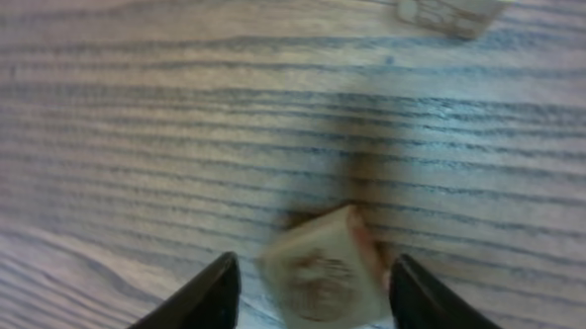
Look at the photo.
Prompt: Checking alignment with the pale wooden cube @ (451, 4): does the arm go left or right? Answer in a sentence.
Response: With respect to the fingers, the pale wooden cube @ (451, 4) is located on the right.

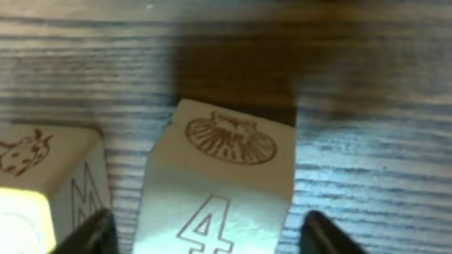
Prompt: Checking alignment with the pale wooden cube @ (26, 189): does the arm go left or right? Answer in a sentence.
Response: With respect to the fingers, the pale wooden cube @ (26, 189) is located on the left.

